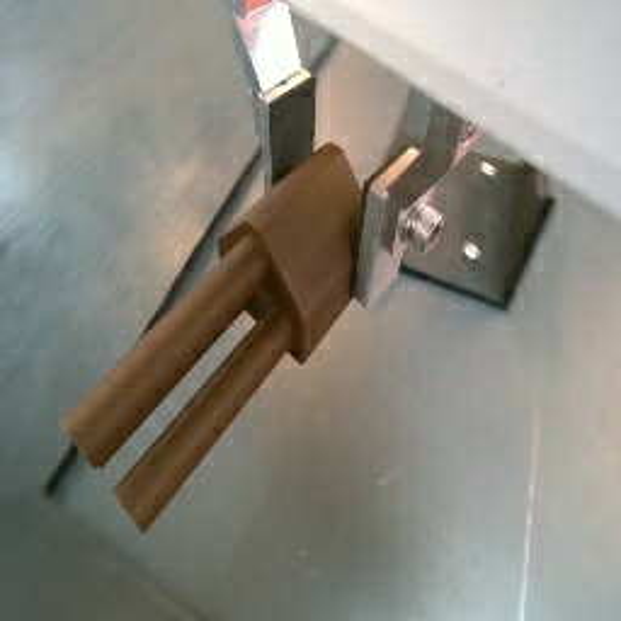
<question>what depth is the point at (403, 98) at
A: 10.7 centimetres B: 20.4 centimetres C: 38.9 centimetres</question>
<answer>C</answer>
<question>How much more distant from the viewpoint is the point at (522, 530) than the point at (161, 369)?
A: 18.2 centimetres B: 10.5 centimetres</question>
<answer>B</answer>
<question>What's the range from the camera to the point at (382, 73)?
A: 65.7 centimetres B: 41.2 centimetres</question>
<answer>B</answer>
